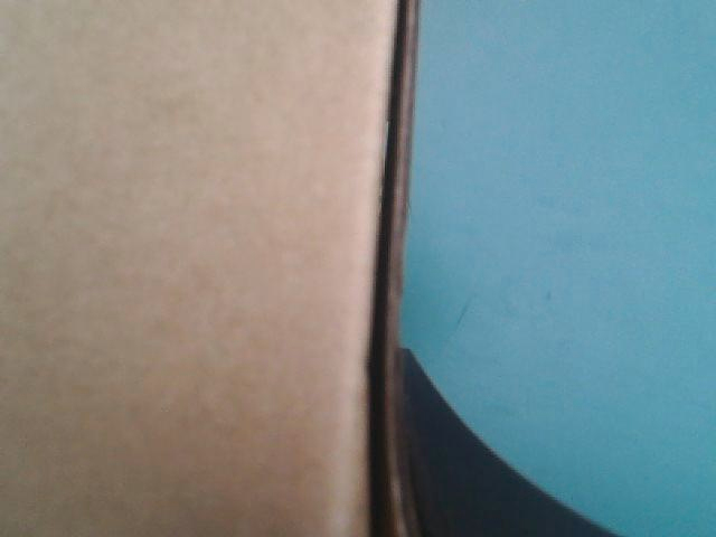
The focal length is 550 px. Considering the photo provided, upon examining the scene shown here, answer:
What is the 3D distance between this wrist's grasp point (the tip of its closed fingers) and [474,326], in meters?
0.135

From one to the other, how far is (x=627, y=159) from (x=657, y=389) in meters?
0.103

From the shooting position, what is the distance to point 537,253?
245 mm

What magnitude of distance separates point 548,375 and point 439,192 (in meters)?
0.095

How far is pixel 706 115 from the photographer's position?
0.241m

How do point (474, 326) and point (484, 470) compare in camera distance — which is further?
point (474, 326)

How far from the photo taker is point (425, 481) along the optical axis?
7.4cm

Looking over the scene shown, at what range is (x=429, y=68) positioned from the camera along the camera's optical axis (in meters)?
0.240

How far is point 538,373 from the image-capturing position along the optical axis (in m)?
0.247

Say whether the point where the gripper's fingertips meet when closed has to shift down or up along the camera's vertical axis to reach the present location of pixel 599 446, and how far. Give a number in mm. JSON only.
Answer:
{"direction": "down", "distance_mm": 59}

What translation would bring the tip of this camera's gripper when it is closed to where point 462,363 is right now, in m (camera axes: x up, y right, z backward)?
(-0.022, 0.046, -0.125)

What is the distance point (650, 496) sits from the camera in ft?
0.818

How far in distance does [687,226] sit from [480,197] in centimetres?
9.1

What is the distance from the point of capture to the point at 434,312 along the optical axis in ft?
0.810

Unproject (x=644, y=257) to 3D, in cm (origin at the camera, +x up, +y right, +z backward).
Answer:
(-0.7, 12.7, -24.6)

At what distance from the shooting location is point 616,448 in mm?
249

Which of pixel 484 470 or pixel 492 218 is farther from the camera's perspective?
pixel 492 218

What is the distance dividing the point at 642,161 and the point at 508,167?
2.28 inches

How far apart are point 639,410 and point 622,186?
0.100 metres

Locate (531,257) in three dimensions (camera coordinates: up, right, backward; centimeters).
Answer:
(-0.7, 7.7, -24.5)

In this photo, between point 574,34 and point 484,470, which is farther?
point 574,34

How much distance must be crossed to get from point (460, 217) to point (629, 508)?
5.94 inches

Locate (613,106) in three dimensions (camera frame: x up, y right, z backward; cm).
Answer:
(5.9, 11.1, -24.1)

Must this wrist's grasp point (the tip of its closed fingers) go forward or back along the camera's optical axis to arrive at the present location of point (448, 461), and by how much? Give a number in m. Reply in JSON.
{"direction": "back", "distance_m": 0.045}

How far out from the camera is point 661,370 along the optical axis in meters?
0.247
